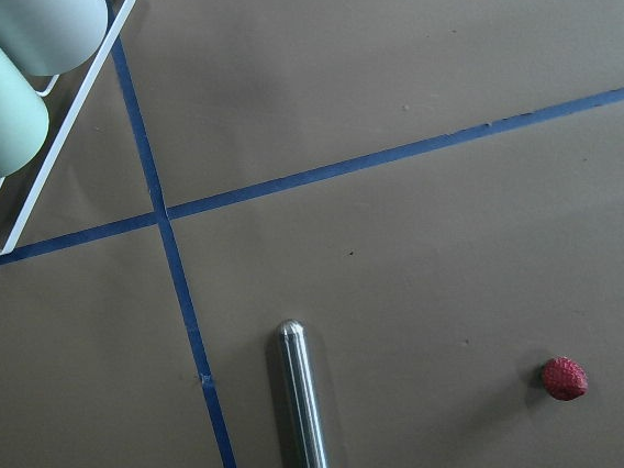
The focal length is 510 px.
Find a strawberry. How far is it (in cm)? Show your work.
Location: (564, 377)
Opposite edges: (564, 357), (564, 400)
Apparent size = 400 - 357 = 43 px
Physical size ≈ 3.1 cm
Distance from the camera = focal length * physical size / apparent size = 510 * 3.1 / 43 = 36.8 cm
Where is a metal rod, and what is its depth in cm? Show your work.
Location: (292, 338)
Opposite edges: (289, 397), (315, 392)
Apparent size = sqrt((315 - 289)^2 + (397 - 392)^2) = 26 px
Physical size ≈ 2.0 cm
Distance from the camera = focal length * physical size / apparent size = 510 * 2.0 / 26 = 39.2 cm
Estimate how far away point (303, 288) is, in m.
0.401
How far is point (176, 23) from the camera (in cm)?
39.7
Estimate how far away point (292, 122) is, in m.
0.399
